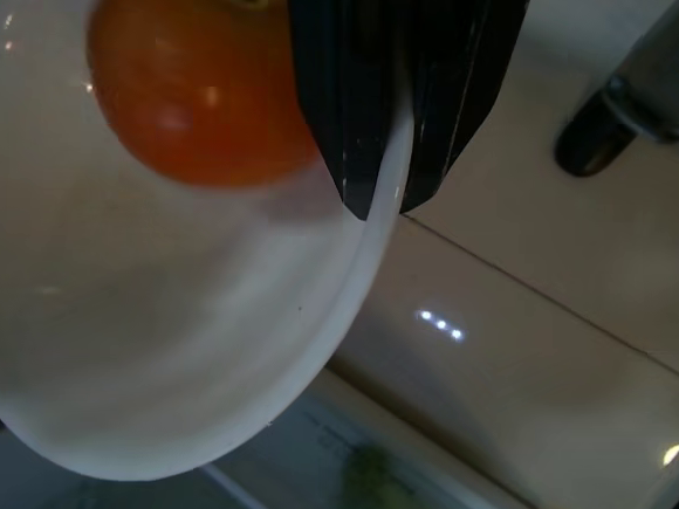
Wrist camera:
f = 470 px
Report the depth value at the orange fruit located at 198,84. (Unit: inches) Close to 3.7 in.
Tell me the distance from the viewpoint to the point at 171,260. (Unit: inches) 5.9 in.
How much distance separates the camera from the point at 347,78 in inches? The depth is 2.6 in.
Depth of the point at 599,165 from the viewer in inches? 20.6 in.
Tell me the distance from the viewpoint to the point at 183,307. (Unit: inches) Depth: 5.7 in.
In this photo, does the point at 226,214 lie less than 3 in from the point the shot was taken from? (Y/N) N.
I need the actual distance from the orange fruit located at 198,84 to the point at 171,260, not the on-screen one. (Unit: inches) approx 2.8 in
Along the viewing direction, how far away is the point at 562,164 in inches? Estimated at 21.5 in.
